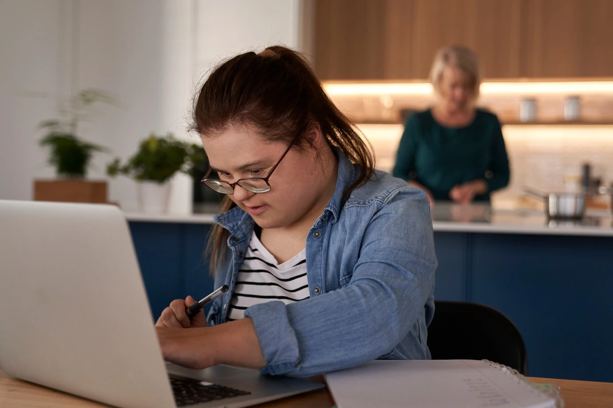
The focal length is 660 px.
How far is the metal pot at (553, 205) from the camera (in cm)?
254.7
